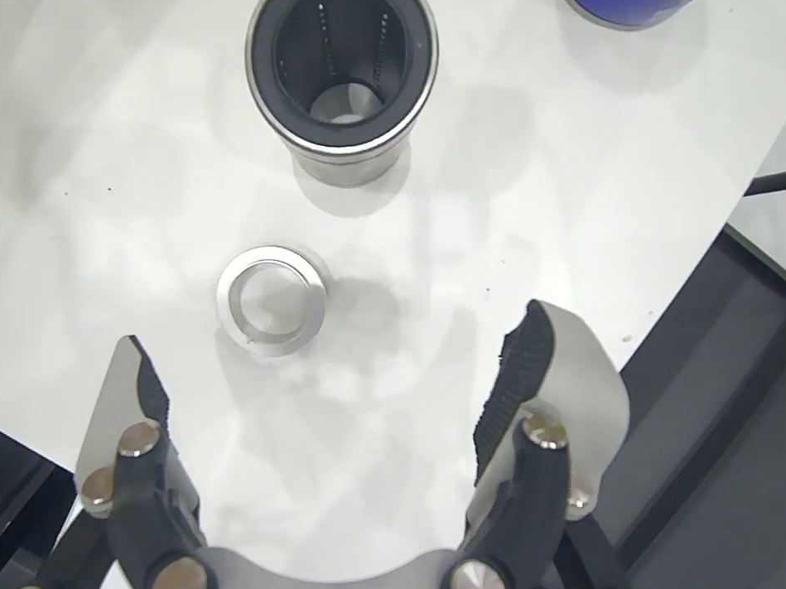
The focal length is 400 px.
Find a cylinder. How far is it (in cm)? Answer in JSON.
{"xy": [343, 35], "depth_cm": 12.4}
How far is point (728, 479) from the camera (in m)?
0.389
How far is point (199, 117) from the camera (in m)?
0.171
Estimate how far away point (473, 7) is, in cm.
15.6
